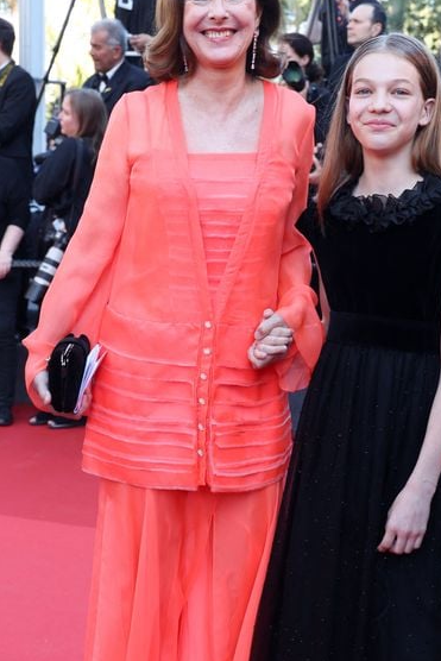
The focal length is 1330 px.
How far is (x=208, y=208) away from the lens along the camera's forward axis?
2719 mm

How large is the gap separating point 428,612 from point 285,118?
41.8 inches

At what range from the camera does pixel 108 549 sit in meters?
2.82

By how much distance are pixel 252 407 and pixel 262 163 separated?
0.51m

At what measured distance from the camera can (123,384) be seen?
9.14 ft

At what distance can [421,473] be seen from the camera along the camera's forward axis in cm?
255

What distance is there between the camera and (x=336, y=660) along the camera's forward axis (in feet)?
8.60

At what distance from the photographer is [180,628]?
113 inches

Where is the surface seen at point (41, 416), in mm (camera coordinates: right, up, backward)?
(-958, -460, -7088)

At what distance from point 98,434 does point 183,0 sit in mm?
928

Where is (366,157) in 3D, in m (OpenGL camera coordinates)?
(0.30, 0.35, -2.69)

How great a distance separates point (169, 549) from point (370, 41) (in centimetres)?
113

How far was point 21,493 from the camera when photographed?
5.69 meters

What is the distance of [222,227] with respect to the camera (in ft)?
8.94

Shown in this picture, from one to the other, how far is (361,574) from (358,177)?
810 millimetres

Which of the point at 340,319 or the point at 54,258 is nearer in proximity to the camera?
the point at 340,319

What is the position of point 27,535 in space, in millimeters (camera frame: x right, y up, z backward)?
(-732, -779, -5033)

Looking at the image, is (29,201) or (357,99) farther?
(29,201)

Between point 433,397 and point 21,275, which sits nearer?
point 433,397

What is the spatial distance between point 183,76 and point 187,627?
1.18 metres

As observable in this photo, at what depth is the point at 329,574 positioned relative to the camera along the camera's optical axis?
2.63m
